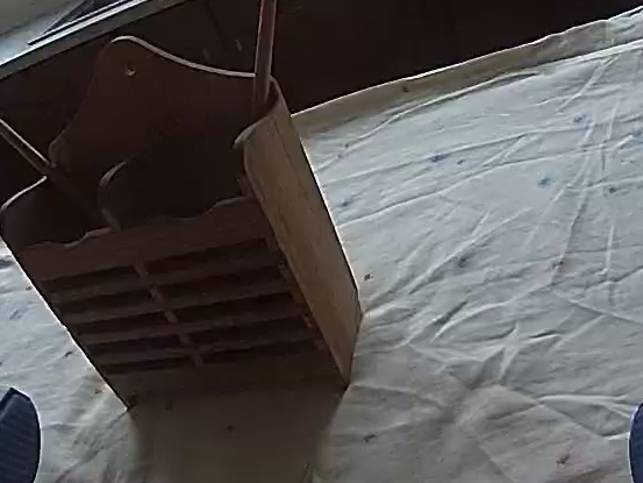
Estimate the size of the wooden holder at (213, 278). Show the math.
Actual size: about 18.7 cm
Opposite edges: (100, 58), (230, 389)
Apparent size = sqrt((230 - 100)^2 + (389 - 58)^2) = 356 px
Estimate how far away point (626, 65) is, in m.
0.521
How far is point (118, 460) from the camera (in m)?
0.356
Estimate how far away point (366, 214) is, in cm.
48.3
